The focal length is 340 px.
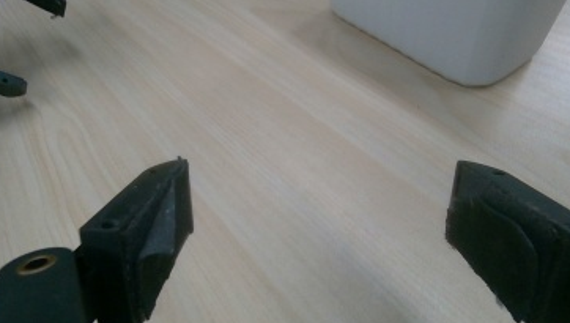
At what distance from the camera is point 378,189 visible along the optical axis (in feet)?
0.566

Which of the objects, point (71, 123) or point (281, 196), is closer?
point (281, 196)

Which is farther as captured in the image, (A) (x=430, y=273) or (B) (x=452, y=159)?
(B) (x=452, y=159)

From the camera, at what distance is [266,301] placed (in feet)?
0.493

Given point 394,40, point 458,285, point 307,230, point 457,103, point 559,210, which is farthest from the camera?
point 394,40

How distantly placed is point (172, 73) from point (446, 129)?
191 millimetres

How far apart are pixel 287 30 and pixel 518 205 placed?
0.738ft

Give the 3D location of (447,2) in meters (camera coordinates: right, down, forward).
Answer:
(0.083, -0.081, 0.171)

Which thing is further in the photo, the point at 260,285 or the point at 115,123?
the point at 115,123

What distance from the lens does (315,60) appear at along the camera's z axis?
23.6 centimetres

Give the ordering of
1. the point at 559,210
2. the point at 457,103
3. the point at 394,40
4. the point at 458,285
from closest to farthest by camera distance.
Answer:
1. the point at 559,210
2. the point at 458,285
3. the point at 457,103
4. the point at 394,40

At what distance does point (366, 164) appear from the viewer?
182 mm

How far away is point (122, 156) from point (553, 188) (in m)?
0.234

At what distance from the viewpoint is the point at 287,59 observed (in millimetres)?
243

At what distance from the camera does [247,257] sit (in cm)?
16.3

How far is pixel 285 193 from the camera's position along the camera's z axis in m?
0.180

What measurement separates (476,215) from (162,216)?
0.076 meters

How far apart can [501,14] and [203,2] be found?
0.795 ft

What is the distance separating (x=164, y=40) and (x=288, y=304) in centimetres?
23.3

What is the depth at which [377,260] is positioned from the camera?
0.501ft

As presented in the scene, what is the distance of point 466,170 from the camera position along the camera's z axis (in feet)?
0.293

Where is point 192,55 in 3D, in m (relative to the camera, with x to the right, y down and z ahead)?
(-0.071, -0.081, 0.262)

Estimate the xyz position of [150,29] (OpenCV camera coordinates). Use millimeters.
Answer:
(-116, -115, 294)
